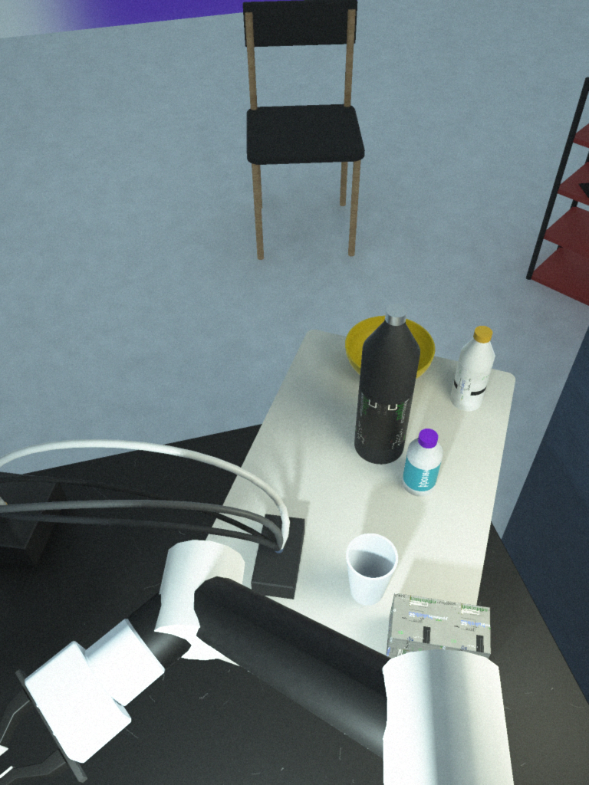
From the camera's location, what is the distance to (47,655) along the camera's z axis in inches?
38.11

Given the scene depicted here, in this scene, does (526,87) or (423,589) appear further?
(526,87)

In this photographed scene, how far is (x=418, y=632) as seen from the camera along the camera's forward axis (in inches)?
35.66

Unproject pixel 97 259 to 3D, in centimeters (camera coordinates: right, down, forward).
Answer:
(-82.3, -55.7, 286.6)

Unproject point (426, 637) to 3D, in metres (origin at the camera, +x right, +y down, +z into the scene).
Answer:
(0.174, 0.322, 0.901)

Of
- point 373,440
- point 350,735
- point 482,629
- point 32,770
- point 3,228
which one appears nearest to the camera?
point 350,735

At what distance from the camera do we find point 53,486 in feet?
3.581

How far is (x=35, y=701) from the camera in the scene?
27.01 inches

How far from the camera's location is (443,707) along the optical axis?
0.475m

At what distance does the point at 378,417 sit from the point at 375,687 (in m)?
0.607

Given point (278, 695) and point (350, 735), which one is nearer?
point (350, 735)

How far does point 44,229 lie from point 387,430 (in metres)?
2.406

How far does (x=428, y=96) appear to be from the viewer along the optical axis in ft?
12.661

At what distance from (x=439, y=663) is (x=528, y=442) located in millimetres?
1809

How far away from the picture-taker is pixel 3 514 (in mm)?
982

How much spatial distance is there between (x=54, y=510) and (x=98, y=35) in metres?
4.361

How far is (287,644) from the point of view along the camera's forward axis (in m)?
0.598
